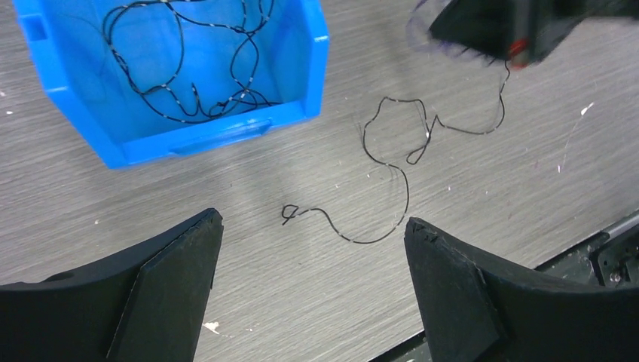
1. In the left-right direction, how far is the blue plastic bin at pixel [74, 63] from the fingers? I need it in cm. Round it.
13 to the left
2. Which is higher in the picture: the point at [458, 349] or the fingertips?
the fingertips
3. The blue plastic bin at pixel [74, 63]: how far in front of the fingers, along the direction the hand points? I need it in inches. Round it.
3
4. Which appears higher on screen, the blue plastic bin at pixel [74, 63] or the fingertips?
the blue plastic bin at pixel [74, 63]
